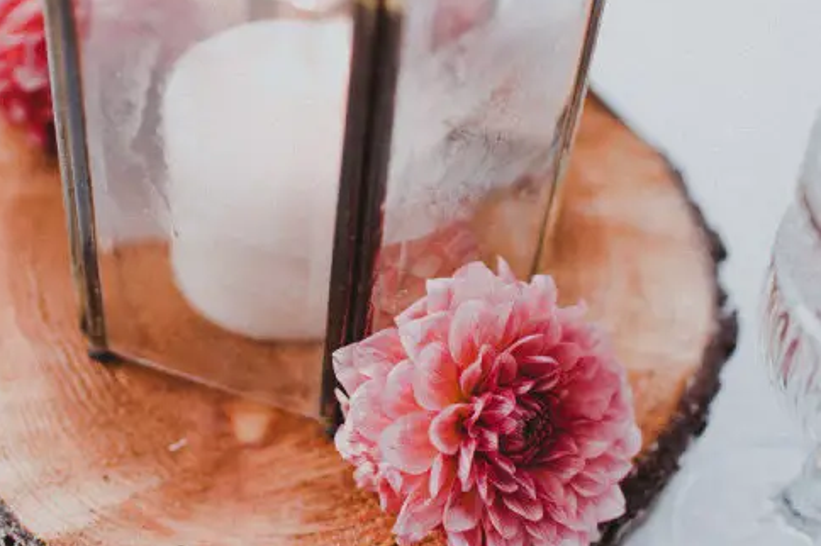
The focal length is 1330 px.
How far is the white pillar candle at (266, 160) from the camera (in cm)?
51.1
